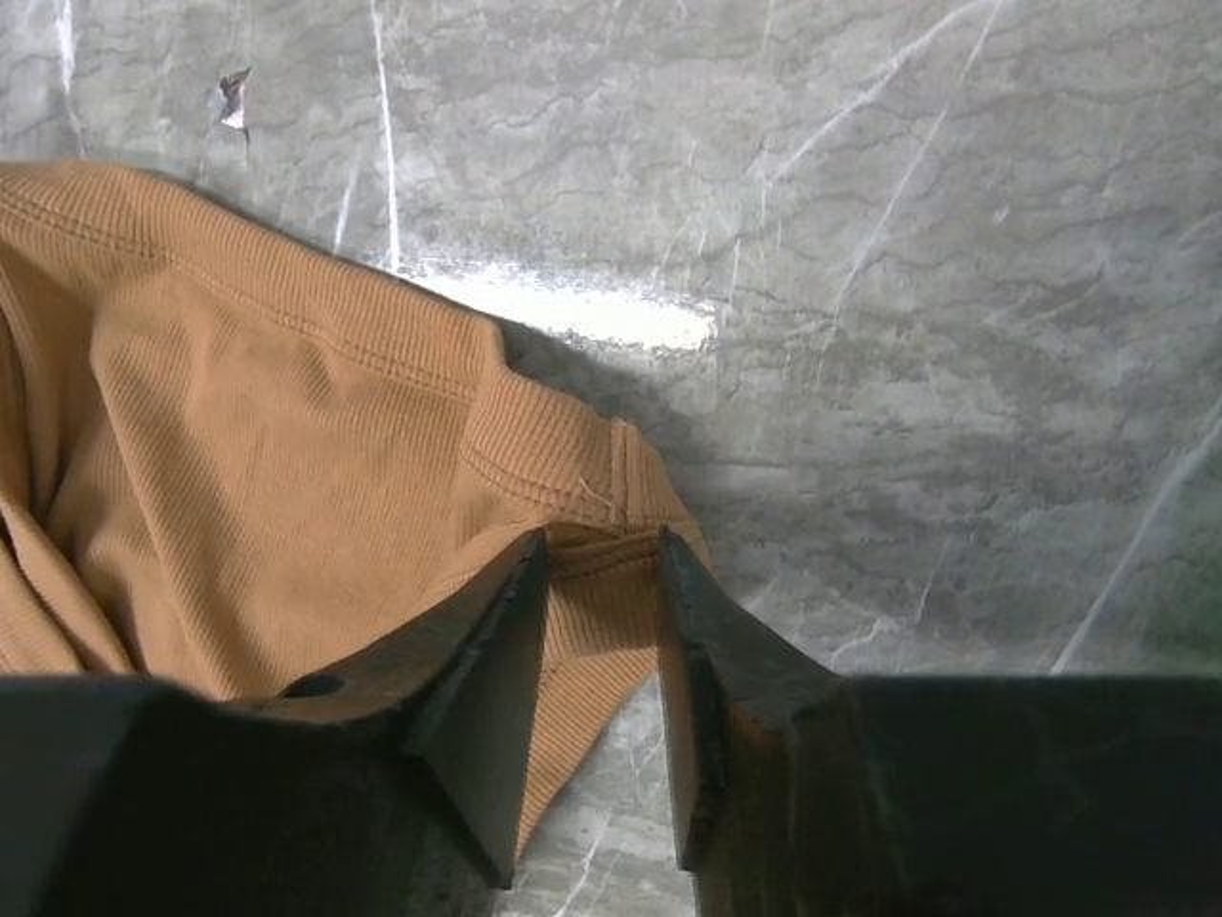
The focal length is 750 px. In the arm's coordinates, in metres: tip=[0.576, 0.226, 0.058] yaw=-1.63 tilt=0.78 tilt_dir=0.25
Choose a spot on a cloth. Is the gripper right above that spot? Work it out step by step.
Cloth: at (270, 447)
Going straight down, the gripper lands at: (611, 538)
Error right in the image ≈ -0.105 m
Error up in the image ≈ 0.013 m
Image right, in the arm's axes = (cos(yaw), sin(yaw)) = (cos(-1.63), sin(-1.63)) = (-0.059, -0.998)
Image up, in the arm's axes = (-sin(yaw), cos(yaw)) = (0.998, -0.059)
Move = error right * image right + error up * image up = -0.105 * (-0.059, -0.998) + 0.013 * (0.998, -0.059) = (0.019, 0.104) m
New position = tip + move = (0.576, 0.226) + (0.019, 0.104) = (0.595, 0.330) m
Distance to move = sqrt(0.019^2 + 0.104^2) = 0.106 m
Lined up (within 0.02 m)? 0.106 >= 0.02, so no
